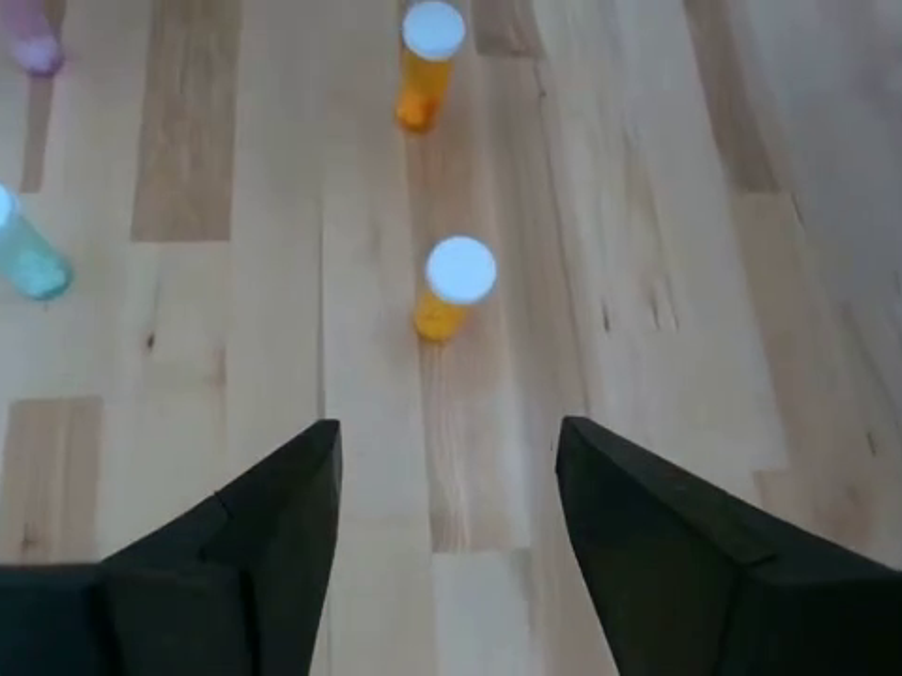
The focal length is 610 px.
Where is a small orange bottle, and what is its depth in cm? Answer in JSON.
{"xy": [435, 57], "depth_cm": 26.6}
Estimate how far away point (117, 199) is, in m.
0.291
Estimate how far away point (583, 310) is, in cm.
29.9
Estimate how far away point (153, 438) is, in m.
0.260
